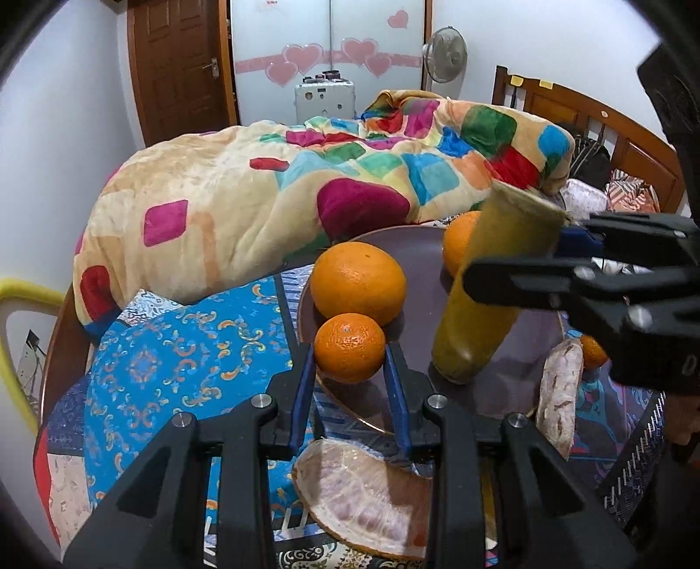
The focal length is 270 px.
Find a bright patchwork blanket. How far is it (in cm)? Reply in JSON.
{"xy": [197, 216], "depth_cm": 37.0}
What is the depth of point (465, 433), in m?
0.061
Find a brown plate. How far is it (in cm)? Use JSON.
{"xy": [506, 386], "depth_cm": 13.9}
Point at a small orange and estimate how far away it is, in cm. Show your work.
Position in the image: (348, 344)
Edge pixels: (314, 344), (384, 351)
Span in the image = sqrt((384 - 314)^2 + (351 - 344)^2) = 70 px
Real span ≈ 3.0 cm
Distance from the camera = focal length * real span / span in the image = 270 * 3.0 / 70 = 11.6 cm
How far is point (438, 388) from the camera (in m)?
0.146
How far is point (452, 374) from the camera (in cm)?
13.7
